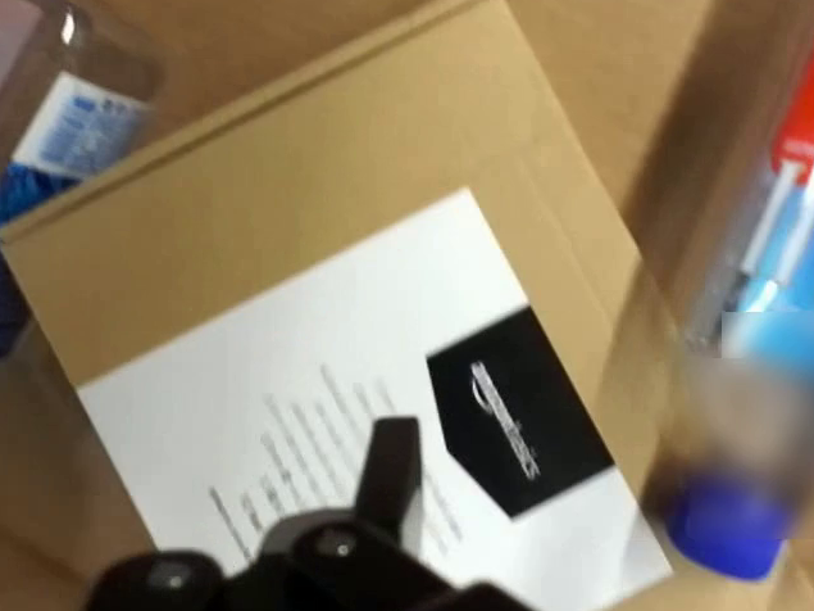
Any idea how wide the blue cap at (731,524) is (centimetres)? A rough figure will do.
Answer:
roughly 3 centimeters
